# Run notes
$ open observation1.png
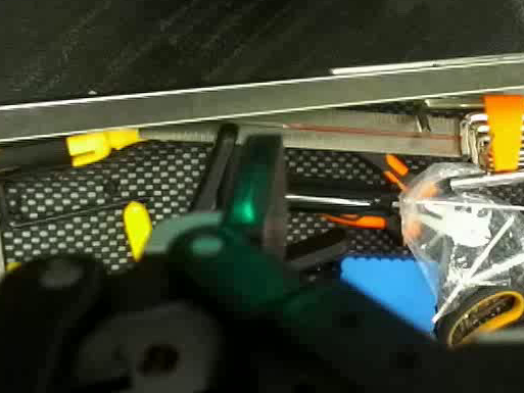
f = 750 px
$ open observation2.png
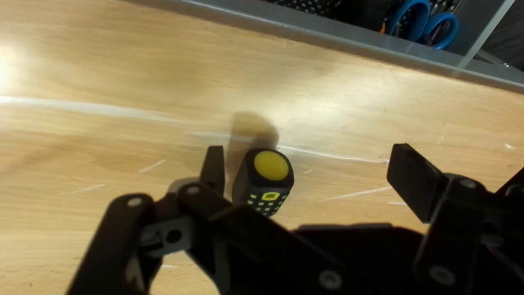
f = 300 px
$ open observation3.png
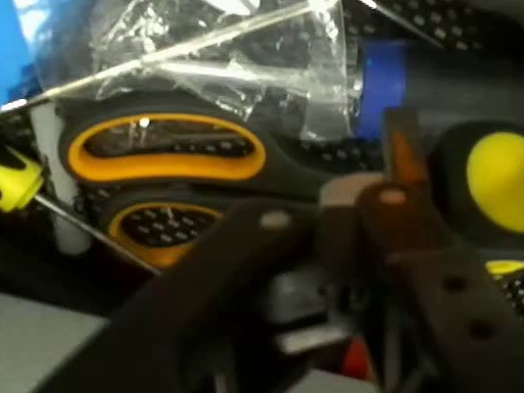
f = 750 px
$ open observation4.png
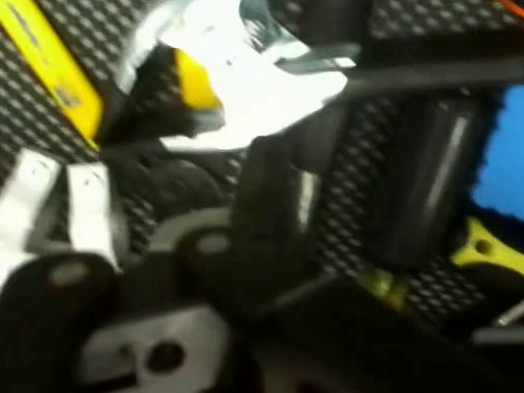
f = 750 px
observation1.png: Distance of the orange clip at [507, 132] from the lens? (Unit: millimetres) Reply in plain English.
It's about 502 mm away.

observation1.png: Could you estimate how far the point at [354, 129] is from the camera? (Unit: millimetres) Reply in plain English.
Approximately 503 mm.

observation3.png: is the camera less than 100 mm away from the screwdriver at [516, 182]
no

